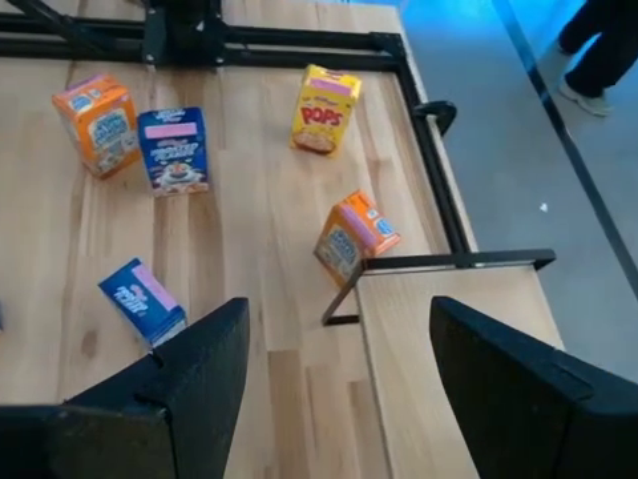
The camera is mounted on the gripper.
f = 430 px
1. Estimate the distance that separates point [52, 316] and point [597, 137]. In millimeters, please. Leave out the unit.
2456
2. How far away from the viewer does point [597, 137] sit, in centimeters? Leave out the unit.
216.7
